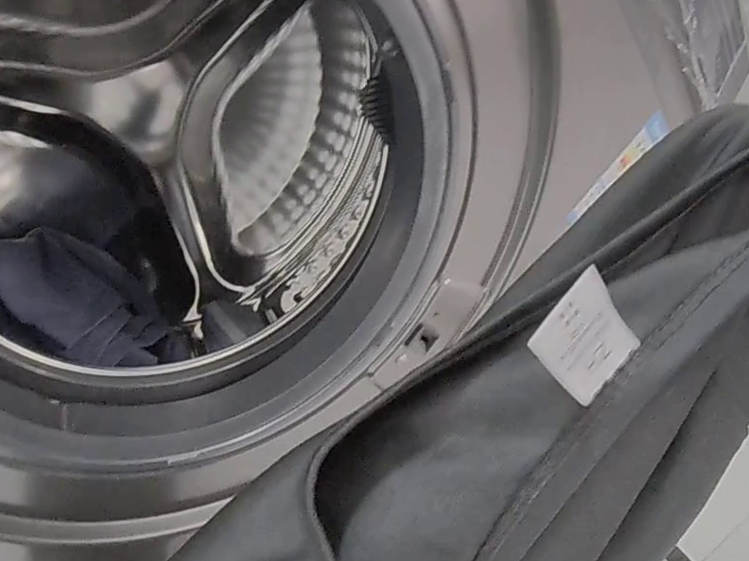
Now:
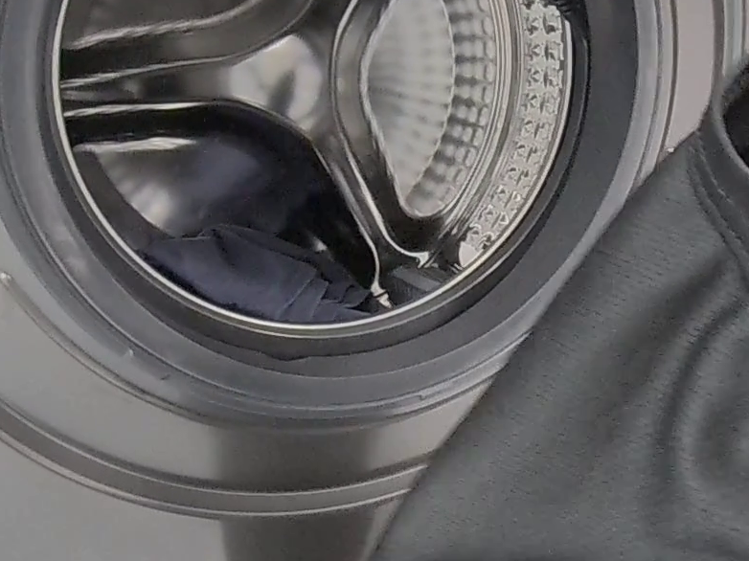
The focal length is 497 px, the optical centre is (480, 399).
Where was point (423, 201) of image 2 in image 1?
[256, 240]
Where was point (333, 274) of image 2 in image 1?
[141, 305]
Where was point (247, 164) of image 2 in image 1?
[89, 173]
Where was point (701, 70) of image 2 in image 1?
[492, 218]
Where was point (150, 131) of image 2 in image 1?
[7, 123]
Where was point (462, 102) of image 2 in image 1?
[314, 163]
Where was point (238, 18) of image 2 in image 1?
[112, 35]
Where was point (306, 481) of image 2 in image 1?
[65, 512]
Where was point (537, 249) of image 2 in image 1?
[309, 342]
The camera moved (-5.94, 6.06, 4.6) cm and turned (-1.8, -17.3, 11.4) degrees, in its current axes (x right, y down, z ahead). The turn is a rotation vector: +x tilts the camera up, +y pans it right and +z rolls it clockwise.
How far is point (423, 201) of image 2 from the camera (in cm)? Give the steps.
In image 1: (256, 240)
Lens distortion: too large to triangulate
Estimated depth ≈ 54.1 cm
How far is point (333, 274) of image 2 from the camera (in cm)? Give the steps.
In image 1: (141, 305)
Lens distortion: too large to triangulate
Estimated depth ≈ 42.3 cm
